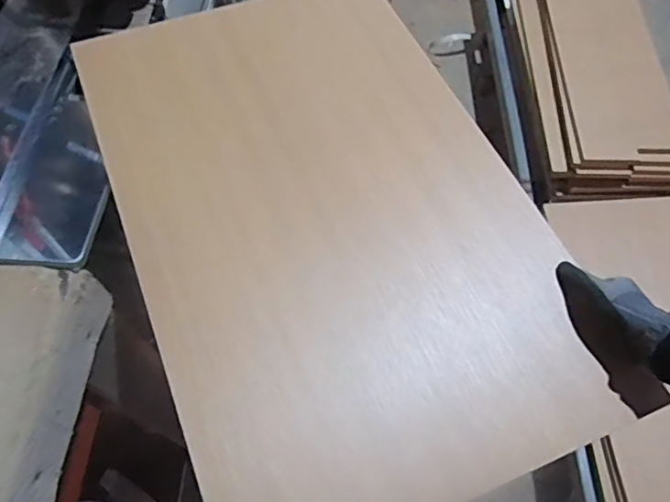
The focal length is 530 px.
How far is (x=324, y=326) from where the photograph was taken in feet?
2.045

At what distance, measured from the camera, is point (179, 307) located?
0.635 meters

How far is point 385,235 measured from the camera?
689 mm

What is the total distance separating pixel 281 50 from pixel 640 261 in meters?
1.253

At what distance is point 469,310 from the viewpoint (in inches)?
25.12

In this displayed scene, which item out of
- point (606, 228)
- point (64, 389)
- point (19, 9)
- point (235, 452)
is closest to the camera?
point (235, 452)

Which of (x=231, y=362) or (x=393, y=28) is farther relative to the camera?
(x=393, y=28)

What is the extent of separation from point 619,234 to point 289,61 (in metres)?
1.170

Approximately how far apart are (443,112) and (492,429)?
467mm

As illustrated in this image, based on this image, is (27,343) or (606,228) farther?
(606,228)

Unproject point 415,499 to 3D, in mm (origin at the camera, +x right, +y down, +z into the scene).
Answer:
(82, 254, 518)

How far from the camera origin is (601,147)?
58.47 inches

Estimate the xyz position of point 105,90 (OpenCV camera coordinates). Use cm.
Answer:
(-33.4, -23.2, 80.4)

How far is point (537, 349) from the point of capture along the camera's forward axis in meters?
0.612

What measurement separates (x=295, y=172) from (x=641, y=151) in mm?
1177

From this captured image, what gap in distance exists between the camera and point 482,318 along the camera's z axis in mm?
633

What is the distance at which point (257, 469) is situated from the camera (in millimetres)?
540

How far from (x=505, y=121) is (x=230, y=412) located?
154.5cm

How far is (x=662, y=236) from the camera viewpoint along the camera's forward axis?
5.023 feet

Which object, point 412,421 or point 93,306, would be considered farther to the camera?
point 93,306

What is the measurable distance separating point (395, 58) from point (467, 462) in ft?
2.023

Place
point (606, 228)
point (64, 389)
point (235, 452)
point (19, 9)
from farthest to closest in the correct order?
point (606, 228)
point (19, 9)
point (64, 389)
point (235, 452)

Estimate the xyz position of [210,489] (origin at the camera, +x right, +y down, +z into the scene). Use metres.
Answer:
(-0.128, 0.247, 0.529)
